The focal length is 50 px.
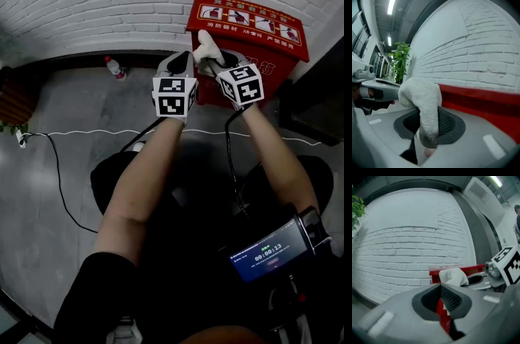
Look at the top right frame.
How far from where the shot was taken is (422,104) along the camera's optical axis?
3.33 inches

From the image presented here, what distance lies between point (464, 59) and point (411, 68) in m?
1.326

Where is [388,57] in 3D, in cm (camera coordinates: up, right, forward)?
(303.9, -540.7, 382.5)

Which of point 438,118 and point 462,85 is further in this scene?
point 462,85

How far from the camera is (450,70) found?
39.4cm

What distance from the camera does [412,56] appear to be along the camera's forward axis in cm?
137.4

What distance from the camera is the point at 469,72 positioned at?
29.3cm

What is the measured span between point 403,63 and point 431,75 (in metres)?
0.995

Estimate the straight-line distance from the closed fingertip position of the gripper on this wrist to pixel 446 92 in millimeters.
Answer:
63

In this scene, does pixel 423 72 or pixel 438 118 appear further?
pixel 423 72

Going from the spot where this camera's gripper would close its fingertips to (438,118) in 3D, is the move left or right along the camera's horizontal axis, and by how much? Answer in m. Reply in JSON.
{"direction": "right", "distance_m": 0.023}

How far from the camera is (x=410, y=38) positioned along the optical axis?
2.144 m

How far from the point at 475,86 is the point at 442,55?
40.7cm

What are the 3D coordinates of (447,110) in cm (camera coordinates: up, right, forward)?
(-4.8, 2.1, 8.3)

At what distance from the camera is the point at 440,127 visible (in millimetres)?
78

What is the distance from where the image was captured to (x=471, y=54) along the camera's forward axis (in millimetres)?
273

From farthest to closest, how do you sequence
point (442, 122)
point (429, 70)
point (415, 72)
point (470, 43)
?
point (415, 72) → point (429, 70) → point (470, 43) → point (442, 122)

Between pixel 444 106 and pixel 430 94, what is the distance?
0.078 m

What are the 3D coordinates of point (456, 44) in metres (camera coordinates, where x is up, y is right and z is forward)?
(0.345, 0.190, 0.347)

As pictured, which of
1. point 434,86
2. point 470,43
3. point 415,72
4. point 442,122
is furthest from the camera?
point 415,72

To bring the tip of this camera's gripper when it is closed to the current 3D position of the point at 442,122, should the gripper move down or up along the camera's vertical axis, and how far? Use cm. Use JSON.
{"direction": "down", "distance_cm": 1.9}

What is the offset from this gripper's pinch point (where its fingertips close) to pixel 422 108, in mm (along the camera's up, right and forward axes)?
(5, -6, -25)

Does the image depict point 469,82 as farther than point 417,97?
Yes

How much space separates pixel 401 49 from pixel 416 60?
1.483ft

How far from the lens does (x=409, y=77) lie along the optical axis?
1.320m

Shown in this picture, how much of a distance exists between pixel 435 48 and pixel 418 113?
2.258ft

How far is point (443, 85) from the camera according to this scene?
13.3cm
